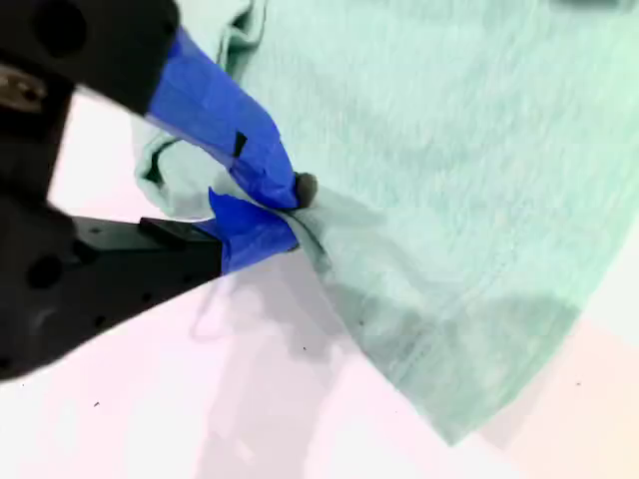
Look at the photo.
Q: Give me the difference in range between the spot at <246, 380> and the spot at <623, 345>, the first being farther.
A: About 7.5 cm.
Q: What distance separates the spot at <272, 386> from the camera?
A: About 18.1 cm.
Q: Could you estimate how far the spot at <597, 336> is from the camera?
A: About 11.7 cm.
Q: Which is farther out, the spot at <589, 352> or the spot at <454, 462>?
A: The spot at <454, 462>.
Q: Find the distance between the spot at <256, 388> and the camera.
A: About 18.6 cm.
